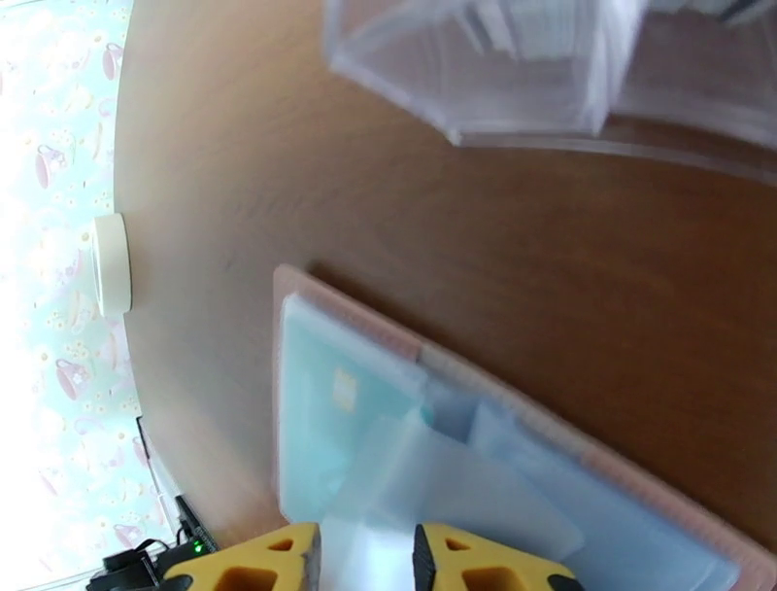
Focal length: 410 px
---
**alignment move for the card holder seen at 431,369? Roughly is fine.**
9 mm to the right and 32 mm up

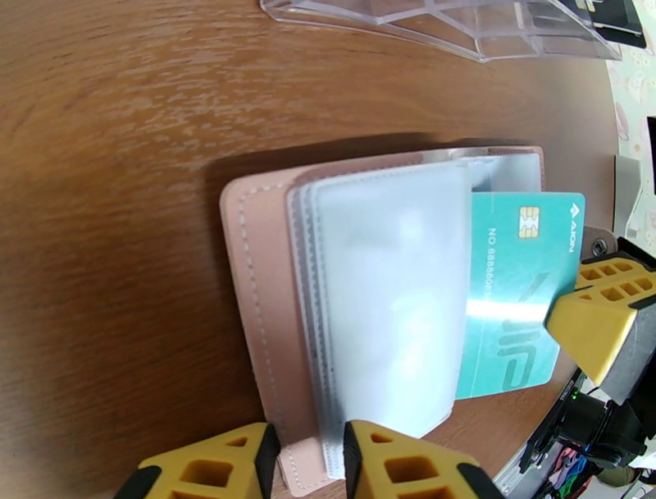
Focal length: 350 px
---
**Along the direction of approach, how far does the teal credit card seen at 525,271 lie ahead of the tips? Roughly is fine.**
~29 mm

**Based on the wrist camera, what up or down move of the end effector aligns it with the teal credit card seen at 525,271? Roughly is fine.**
34 mm up

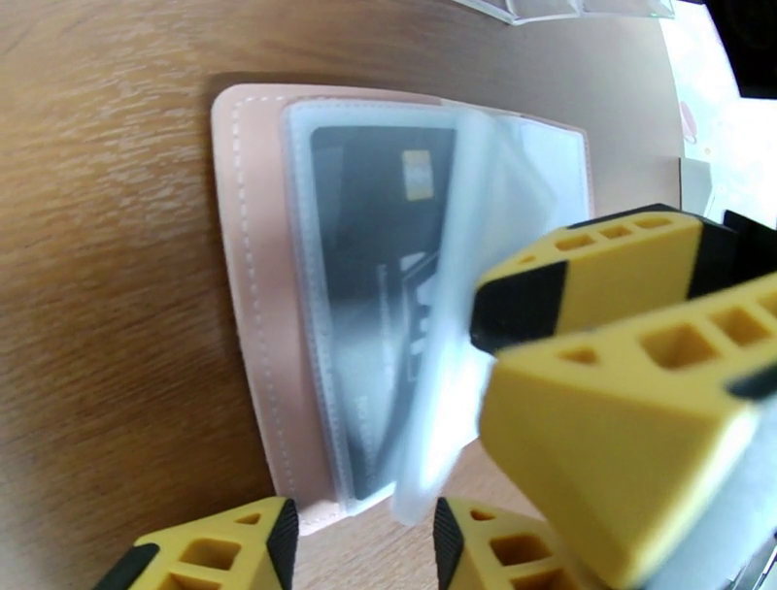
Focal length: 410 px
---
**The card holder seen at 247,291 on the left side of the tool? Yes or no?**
yes

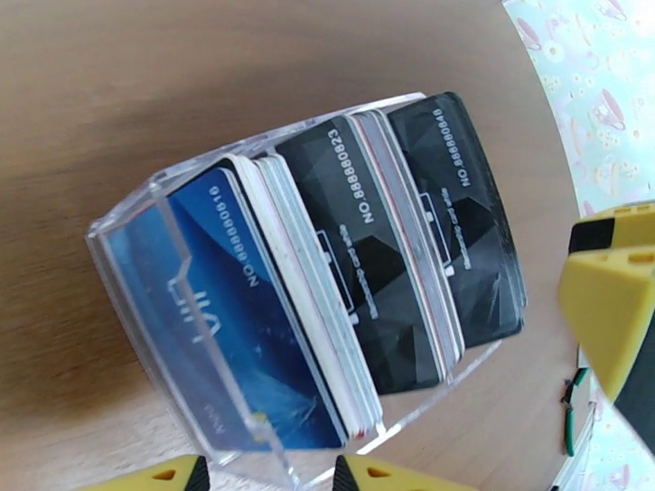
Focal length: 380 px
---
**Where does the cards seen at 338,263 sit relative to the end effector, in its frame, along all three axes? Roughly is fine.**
13 mm to the right, 43 mm up and 30 mm forward

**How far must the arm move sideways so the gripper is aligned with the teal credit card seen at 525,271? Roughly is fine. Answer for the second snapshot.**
69 mm to the right

